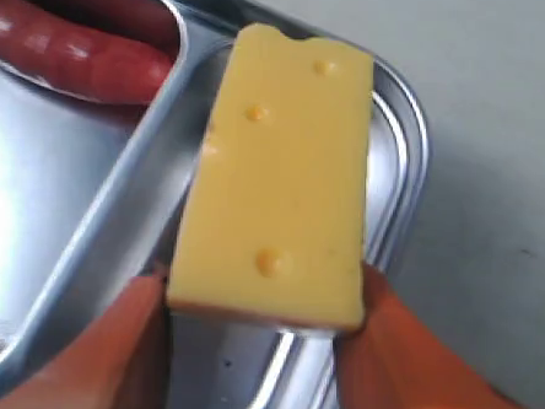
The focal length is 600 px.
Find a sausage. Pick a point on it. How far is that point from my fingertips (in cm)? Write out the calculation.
Where the fingertips would meet: at (255, 311), depth ≈ 12.0 cm
Sausage: at (92, 64), depth ≈ 22.6 cm
Forward = object depth − fingertip depth = 22.6 − 12.0 = 10.6 cm
Right of the fingertips ≈ -6.1 cm
Down from the fingertips ≈ -6.4 cm
Distance = √(forward² + right² + down²) = √(10.6² + (-6.1)² + (-6.4)²) = 13.8 cm
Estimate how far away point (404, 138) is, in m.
0.19
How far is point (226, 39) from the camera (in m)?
0.20
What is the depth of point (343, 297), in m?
0.10
